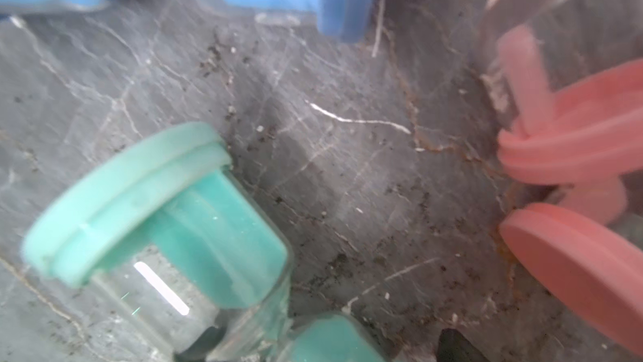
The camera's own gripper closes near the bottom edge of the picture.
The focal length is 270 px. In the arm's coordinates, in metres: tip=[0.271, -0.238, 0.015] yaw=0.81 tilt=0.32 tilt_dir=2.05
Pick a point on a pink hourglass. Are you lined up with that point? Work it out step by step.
Pink hourglass: pixel (599, 141)
Where the gripper would land: (330, 345)
Offset right in the picture ~ 0.055 m
Offset up in the picture ~ 0.067 m
Picture right, in the arm's axes = (cos(yaw), sin(yaw)) = (cos(0.81), sin(0.81)) = (0.689, 0.724)
Picture up, in the arm's axes = (-sin(yaw), cos(yaw)) = (-0.724, 0.689)
Move = offset right * picture right + offset up * picture up = 0.055 * (0.689, 0.724) + 0.067 * (-0.724, 0.689) = (-0.011, 0.086) m
Goal = tip + move = (0.271, -0.238) + (-0.011, 0.086) = (0.260, -0.152) m
Distance to move = sqrt((-0.011)**2 + 0.086**2) = 0.087 m
Lined up (within 0.02 m)? 0.087 >= 0.02, so no
